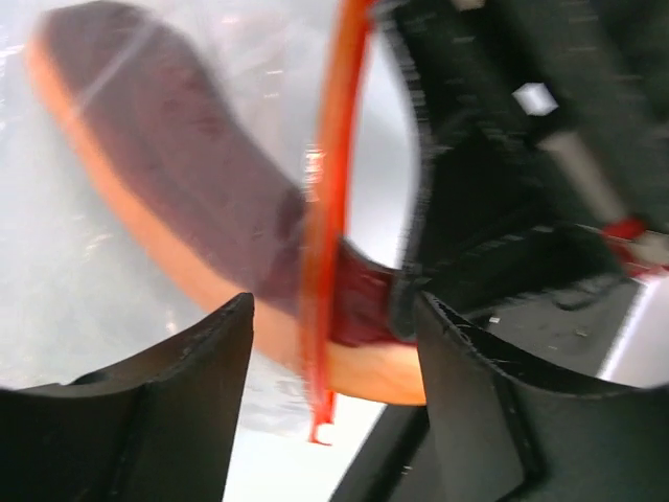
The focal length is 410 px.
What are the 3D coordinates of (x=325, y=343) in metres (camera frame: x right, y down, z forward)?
(-0.005, 0.040, 0.169)

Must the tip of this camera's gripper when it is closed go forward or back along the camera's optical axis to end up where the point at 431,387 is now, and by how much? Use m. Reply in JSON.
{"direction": "back", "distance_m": 0.025}

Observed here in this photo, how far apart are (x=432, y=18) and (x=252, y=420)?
0.877 feet

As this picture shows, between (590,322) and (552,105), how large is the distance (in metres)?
0.323

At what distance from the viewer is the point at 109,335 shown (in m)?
0.256

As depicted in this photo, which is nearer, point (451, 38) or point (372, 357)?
point (451, 38)

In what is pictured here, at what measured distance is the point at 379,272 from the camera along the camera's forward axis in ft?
0.526

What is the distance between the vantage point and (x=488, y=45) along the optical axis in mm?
89

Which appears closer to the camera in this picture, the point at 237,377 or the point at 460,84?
the point at 460,84

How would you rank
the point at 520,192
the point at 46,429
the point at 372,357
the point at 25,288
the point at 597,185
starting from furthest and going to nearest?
the point at 25,288 > the point at 372,357 > the point at 520,192 > the point at 597,185 > the point at 46,429

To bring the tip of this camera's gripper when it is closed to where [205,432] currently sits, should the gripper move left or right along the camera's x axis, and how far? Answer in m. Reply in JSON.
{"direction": "left", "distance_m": 0.029}

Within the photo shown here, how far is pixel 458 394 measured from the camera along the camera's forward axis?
96mm

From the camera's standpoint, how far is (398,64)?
10.3 cm

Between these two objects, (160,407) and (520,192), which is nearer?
(160,407)

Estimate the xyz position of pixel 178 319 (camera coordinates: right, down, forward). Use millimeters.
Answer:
(-104, 47, 267)

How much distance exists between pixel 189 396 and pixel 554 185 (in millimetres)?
97

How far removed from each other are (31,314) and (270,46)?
0.756 ft

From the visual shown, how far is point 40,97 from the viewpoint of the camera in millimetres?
247

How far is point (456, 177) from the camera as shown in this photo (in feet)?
0.378

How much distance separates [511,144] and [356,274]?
7.7 cm

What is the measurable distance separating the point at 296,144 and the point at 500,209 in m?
0.195

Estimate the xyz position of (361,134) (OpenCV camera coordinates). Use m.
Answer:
(0.018, -0.083, 0.301)

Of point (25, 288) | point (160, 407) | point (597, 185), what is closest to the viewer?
point (160, 407)

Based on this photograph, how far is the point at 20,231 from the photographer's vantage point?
9.61 inches

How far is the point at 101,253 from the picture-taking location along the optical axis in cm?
25.5

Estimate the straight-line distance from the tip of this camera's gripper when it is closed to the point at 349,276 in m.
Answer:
0.014

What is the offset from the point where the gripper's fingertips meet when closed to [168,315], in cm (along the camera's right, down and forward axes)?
(-10.8, 2.7, 11.6)
